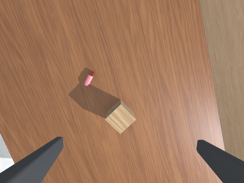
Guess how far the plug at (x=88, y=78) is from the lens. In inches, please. 12.7 inches
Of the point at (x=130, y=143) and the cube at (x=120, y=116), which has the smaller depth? the cube at (x=120, y=116)
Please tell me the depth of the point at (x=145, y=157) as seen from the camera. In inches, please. 14.8 inches
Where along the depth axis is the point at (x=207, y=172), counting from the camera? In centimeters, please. 38.8 centimeters
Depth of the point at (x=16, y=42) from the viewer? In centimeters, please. 31.7 centimeters
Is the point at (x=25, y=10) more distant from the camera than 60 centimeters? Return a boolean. false
